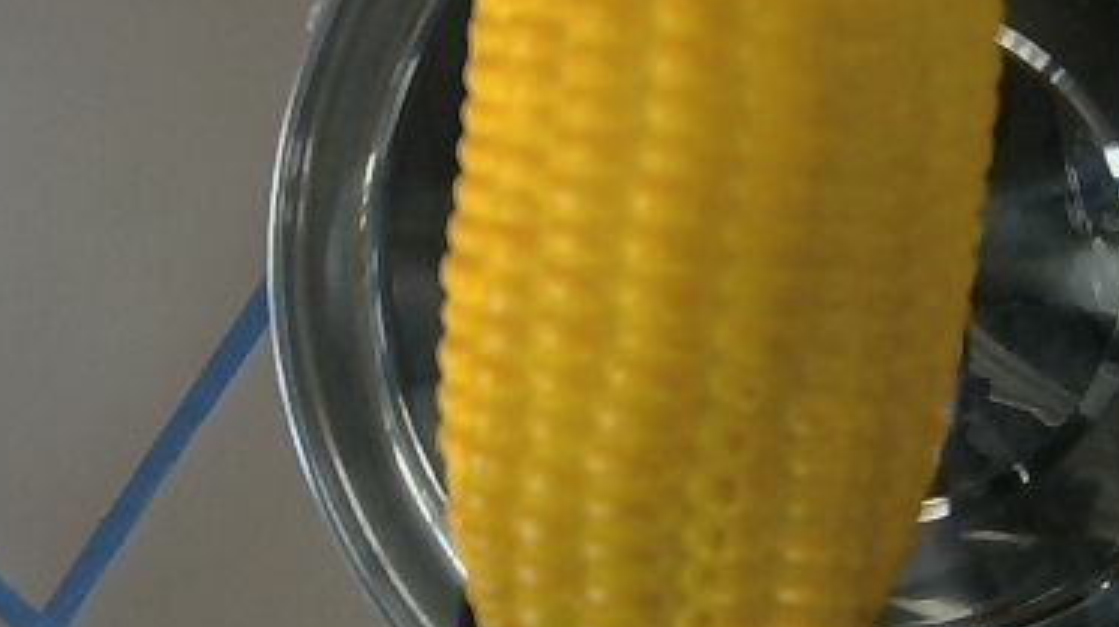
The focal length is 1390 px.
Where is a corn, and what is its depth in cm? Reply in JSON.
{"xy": [733, 73], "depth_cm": 12.3}
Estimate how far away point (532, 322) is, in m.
0.131
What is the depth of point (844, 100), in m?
0.124
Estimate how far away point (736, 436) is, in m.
0.127
